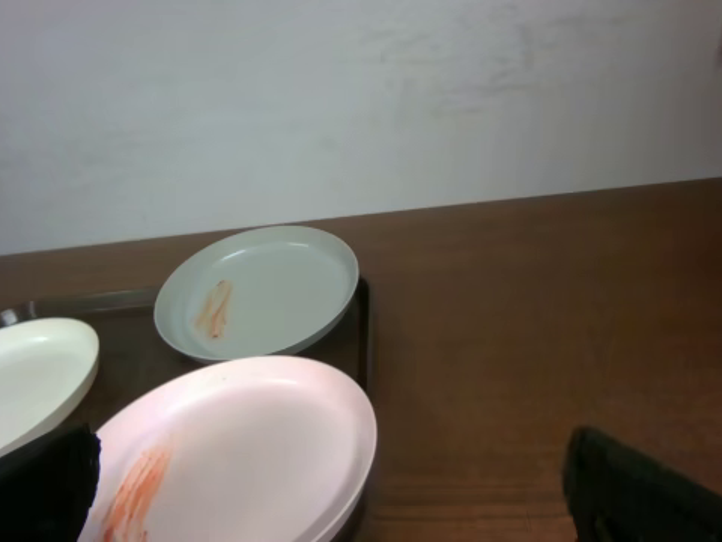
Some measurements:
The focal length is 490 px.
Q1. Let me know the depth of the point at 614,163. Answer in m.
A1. 0.578 m

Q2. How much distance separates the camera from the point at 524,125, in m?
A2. 0.562 m

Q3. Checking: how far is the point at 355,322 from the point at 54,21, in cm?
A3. 48.3 cm

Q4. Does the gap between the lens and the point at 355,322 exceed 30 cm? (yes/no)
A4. Yes

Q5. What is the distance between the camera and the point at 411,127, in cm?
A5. 56.8 cm

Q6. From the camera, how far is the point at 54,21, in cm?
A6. 52.3 cm

